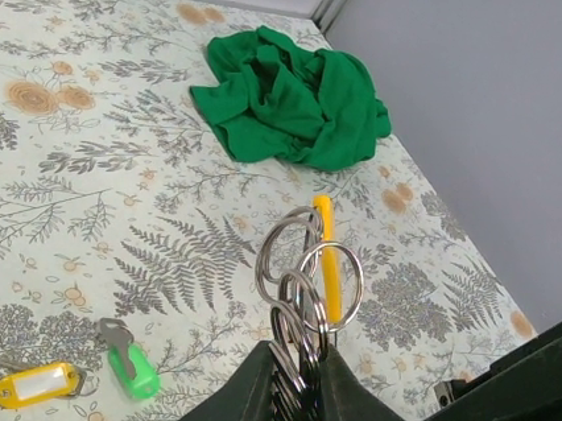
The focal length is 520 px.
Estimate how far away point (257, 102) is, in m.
0.577
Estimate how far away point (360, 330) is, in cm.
51.8
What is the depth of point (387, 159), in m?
0.727
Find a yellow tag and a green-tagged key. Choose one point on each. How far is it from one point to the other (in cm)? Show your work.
Yellow tag: pixel (56, 380), depth ≈ 33.2 cm
Green-tagged key: pixel (132, 367), depth ≈ 36.1 cm
Offset in the image plane ≈ 4.1 cm
Depth offset = 36.1 - 33.2 = 2.9 cm
Distance = √(offset in the image plane² + depth offset²) = √(4.1² + 2.9²) = 5.0 cm
